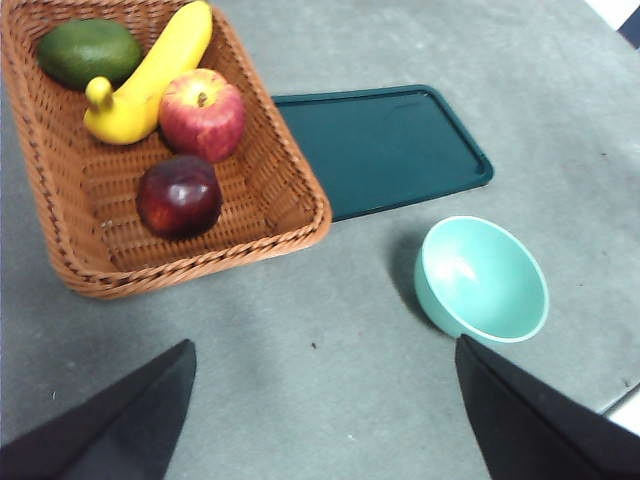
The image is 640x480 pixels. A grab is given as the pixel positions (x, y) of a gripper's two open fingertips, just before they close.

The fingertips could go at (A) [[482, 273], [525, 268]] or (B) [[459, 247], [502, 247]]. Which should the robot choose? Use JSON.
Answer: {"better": "A", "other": "slips"}

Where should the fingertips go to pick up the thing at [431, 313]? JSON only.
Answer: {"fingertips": [[398, 231], [449, 260]]}

